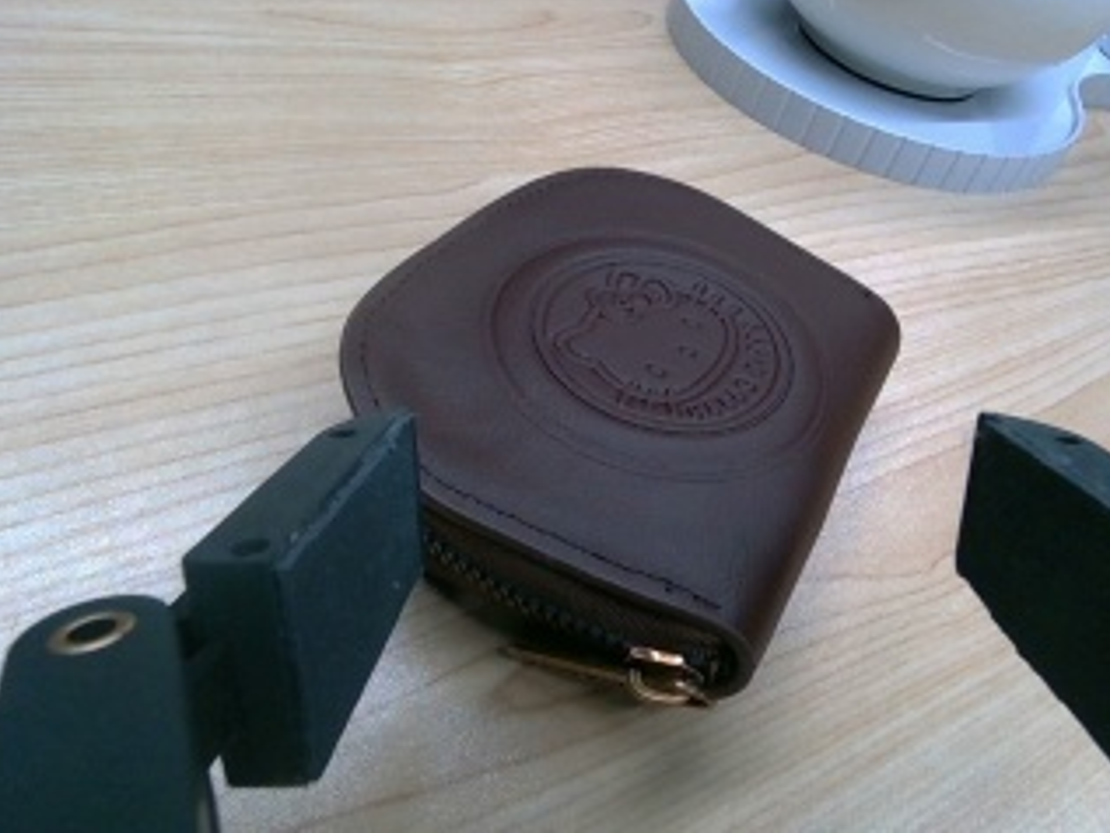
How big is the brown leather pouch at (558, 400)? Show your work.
Real size ~ 8.5 cm
Edge pixels: (354, 309), (821, 518)
Size in pixels = sqrt((821 - 354)**2 + (518 - 309)**2) = 512 px
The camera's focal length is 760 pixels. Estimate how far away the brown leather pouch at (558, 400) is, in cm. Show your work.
Distance from the camera = focal length * real size / size in pixels = 760 * 8.5 / 512 = 12.6 cm
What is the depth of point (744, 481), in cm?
12.4
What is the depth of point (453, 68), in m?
0.24
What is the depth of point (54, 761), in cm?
4.7
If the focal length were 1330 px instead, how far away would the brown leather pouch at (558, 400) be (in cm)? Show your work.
Distance from the camera = focal length * real size / size in pixels = 1330 * 8.5 / 512 = 22.1 cm
